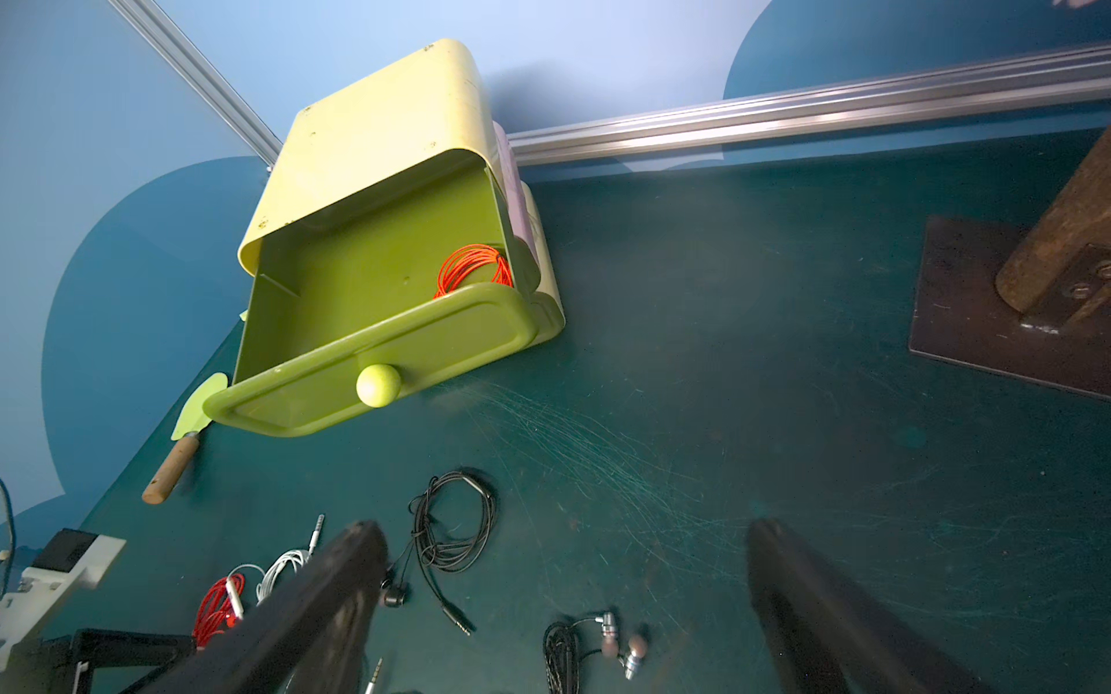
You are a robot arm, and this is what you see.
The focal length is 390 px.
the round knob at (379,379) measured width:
24 mm
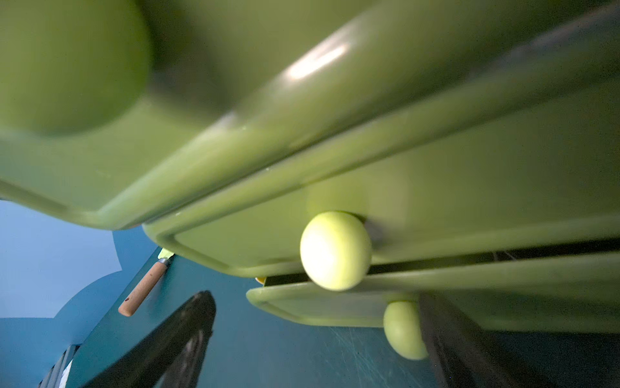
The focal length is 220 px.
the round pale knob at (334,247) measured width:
22 mm
